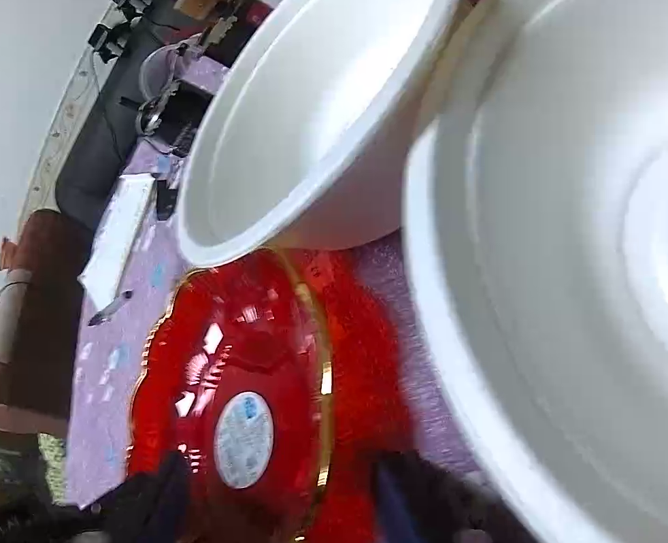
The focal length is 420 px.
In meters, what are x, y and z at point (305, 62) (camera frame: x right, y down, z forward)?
(-0.010, -0.099, 0.180)

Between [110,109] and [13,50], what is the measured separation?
1.765 ft

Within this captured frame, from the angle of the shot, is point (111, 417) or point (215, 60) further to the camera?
point (111, 417)

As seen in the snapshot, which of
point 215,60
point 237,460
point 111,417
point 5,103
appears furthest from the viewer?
point 5,103

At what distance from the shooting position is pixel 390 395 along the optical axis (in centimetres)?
12.4

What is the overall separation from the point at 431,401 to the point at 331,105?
0.137 m

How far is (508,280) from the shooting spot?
0.069m

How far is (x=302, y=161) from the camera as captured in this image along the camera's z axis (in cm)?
18.6

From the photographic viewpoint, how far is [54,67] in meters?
1.205

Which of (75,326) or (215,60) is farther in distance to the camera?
(75,326)

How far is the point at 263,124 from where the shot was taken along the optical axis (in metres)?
0.186

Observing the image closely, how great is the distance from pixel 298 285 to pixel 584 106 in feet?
0.325

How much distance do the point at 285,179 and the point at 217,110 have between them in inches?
1.94

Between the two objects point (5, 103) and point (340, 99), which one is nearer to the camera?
point (340, 99)

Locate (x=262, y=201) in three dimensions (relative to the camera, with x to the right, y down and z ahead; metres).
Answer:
(-0.029, -0.030, 0.171)

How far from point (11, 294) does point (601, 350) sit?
65.68 inches

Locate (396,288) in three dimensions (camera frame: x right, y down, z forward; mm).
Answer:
(21, 5, 138)

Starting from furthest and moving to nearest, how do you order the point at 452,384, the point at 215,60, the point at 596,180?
the point at 215,60 > the point at 596,180 > the point at 452,384

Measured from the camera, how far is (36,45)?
111.2 centimetres

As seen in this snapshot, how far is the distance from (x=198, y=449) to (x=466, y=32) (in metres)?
0.203

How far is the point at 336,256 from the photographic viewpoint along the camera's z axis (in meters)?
0.164

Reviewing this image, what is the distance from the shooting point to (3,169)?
4.527 ft

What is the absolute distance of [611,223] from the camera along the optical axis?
0.084 m
